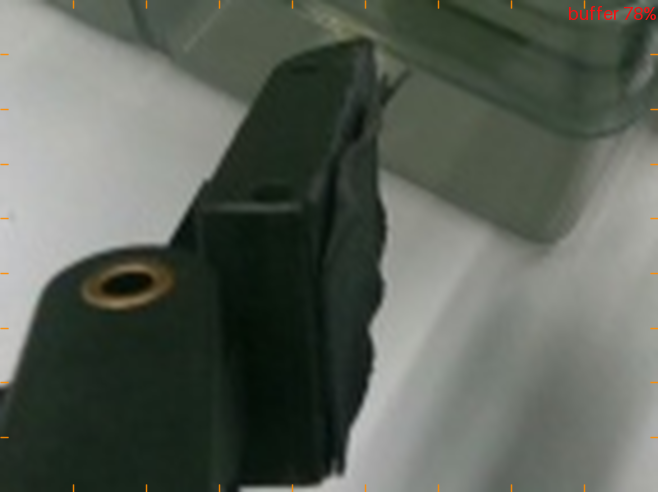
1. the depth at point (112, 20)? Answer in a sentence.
Point (112, 20) is at a depth of 14 cm.
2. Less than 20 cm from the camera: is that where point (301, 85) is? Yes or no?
Yes
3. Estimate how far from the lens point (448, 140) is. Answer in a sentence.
The depth of point (448, 140) is 12 cm.
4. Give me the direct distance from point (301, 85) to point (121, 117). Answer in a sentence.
The actual distance between point (301, 85) and point (121, 117) is close to 6 cm.
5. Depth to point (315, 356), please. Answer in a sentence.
Point (315, 356) sits 7 cm from the camera.
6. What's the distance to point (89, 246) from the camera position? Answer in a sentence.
The camera sees point (89, 246) at a depth of 13 cm.
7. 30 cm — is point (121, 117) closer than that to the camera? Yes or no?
Yes
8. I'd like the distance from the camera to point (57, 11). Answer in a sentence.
From where the picture was taken, point (57, 11) is about 15 cm away.
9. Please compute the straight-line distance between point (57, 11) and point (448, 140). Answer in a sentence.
A straight line from point (57, 11) to point (448, 140) would be 7 cm long.
